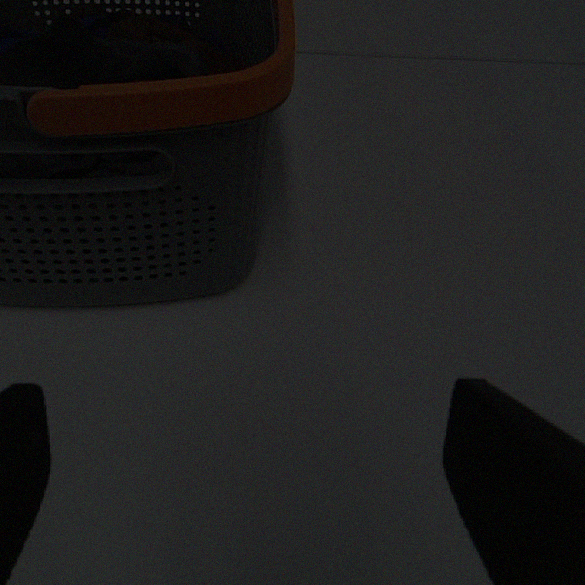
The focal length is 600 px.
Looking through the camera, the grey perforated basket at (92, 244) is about thirty-seven centimetres away.
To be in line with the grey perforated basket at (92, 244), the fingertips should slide nine centimetres to the left.
